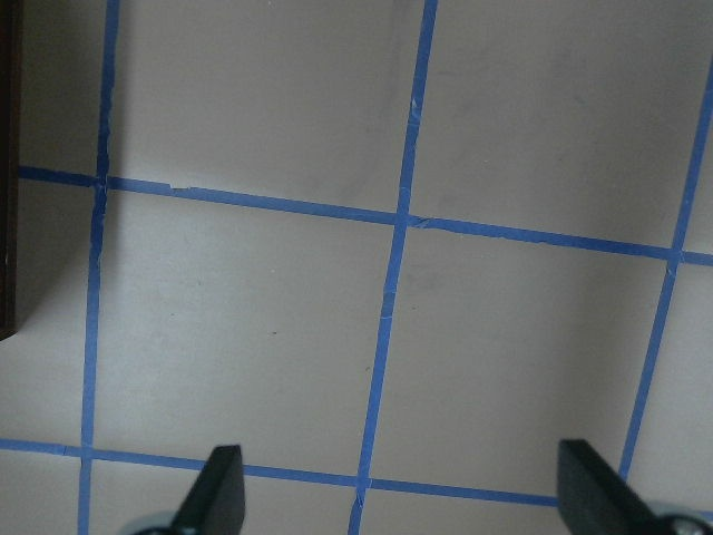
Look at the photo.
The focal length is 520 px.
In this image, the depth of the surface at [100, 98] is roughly 422 millimeters.
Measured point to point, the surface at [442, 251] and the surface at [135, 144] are 275 millimeters apart.
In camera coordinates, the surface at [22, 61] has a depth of 412 millimeters.
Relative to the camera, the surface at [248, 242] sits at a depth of 447 millimeters.
